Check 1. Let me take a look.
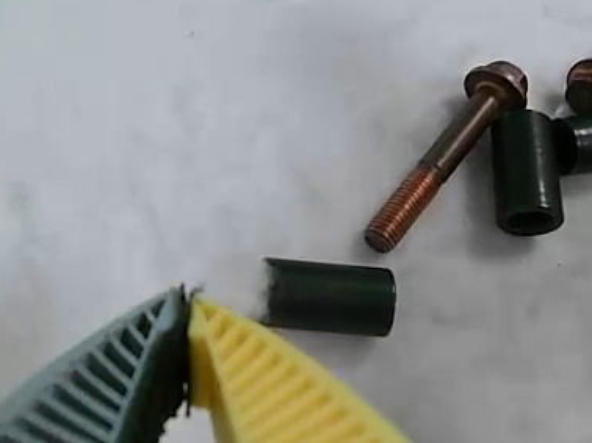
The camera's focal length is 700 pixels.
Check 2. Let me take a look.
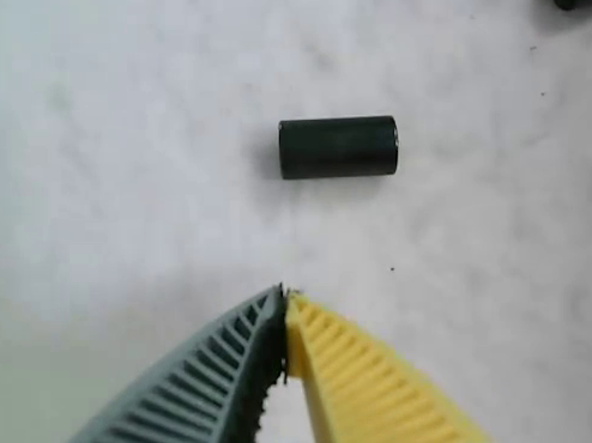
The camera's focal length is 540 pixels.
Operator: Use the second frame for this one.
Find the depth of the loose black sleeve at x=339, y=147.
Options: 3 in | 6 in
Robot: 6 in
